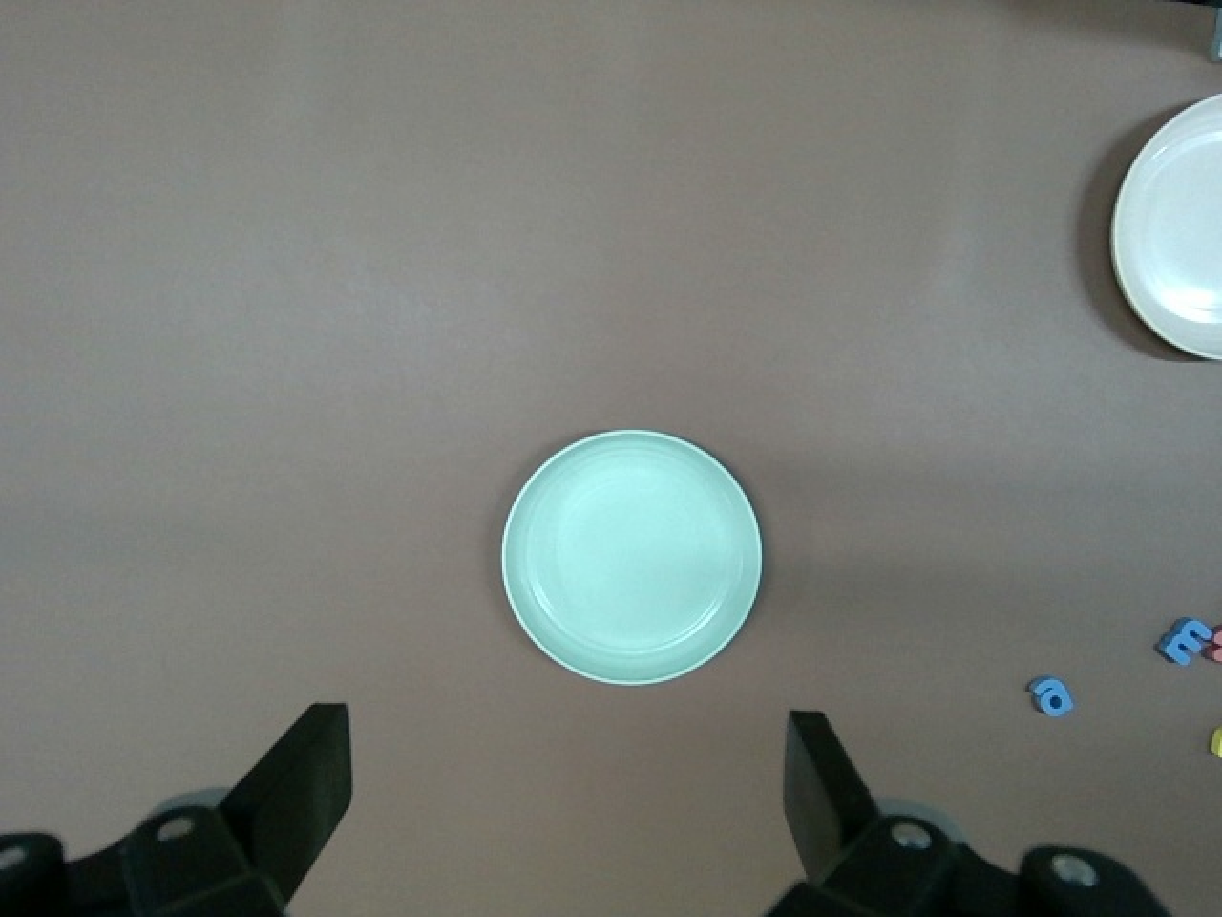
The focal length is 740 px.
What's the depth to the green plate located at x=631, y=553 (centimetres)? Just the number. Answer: 59.1
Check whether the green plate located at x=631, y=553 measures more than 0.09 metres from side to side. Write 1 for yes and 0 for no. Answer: 1
